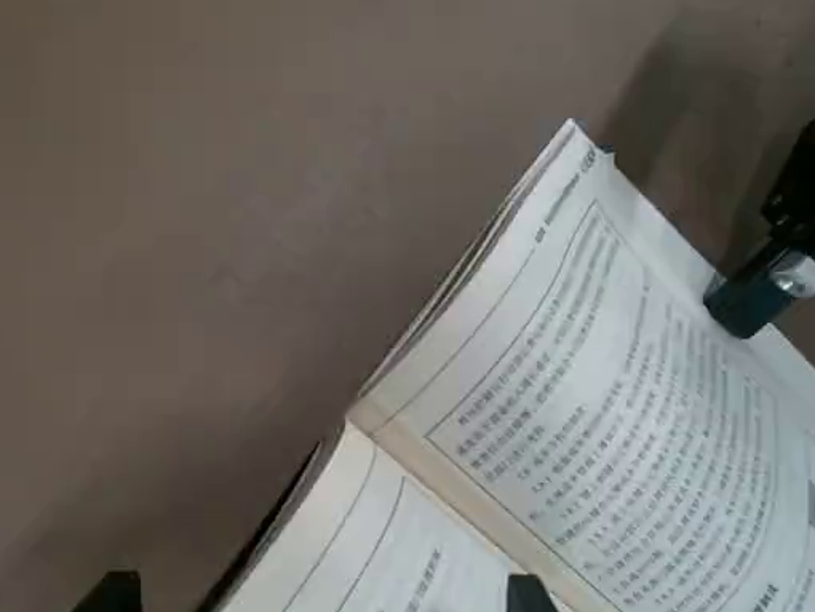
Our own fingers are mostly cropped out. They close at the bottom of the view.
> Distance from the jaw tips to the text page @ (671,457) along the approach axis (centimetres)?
It's 5.9 cm.
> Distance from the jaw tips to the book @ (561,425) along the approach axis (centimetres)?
It's 5.0 cm.
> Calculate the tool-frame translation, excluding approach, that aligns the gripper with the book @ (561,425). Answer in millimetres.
Move the gripper 72 mm to the right and 31 mm up.
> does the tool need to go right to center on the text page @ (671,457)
Yep
